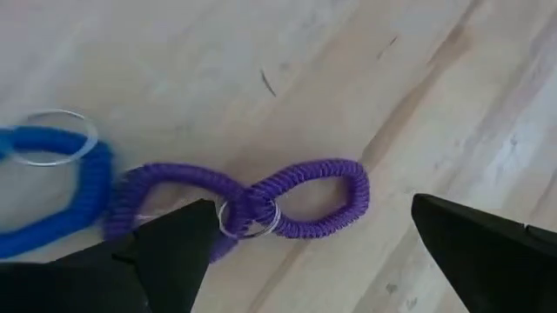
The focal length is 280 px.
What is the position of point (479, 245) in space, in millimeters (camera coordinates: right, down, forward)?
(52, 22, 73)

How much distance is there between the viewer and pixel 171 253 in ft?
0.243

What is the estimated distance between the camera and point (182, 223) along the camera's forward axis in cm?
8.0

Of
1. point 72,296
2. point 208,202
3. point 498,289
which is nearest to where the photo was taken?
point 72,296

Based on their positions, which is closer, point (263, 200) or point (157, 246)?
point (157, 246)

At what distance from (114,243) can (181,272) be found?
2.0cm

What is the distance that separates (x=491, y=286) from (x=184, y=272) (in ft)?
0.267

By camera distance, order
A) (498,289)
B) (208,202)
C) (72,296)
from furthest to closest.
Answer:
(208,202) → (498,289) → (72,296)

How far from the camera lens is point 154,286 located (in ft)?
0.220

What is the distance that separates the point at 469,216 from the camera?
79 millimetres

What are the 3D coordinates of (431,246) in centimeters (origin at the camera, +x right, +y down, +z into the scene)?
(5.1, 2.9, 9.5)

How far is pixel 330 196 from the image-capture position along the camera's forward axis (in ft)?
0.435

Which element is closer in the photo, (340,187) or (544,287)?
(544,287)

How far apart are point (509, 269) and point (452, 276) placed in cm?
2.2

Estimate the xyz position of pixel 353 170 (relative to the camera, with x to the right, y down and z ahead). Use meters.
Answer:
(0.033, 0.005, 0.128)

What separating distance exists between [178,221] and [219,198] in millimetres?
32

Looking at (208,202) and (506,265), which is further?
(208,202)

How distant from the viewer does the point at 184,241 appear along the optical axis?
0.080 meters

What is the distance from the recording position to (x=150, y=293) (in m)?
0.066

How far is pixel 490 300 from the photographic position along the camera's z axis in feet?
0.232

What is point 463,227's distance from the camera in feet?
0.257
